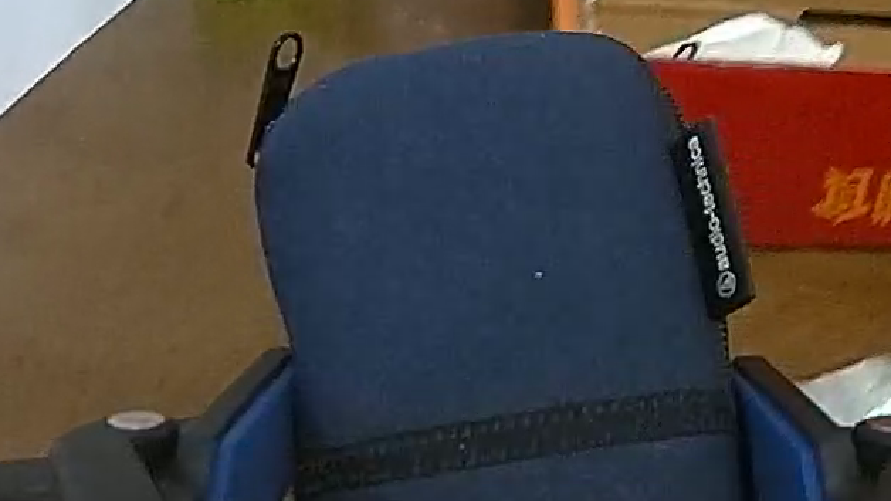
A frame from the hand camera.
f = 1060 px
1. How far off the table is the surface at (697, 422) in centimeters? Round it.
11 centimetres
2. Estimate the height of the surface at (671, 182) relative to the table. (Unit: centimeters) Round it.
12 centimetres
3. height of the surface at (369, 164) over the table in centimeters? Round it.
13 centimetres
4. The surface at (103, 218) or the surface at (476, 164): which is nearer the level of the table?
The surface at (103, 218)
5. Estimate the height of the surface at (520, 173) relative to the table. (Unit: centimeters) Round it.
13 centimetres
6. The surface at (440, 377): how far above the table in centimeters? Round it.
11 centimetres
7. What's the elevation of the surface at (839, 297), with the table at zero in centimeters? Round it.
0 centimetres
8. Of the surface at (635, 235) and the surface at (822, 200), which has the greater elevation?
The surface at (635, 235)
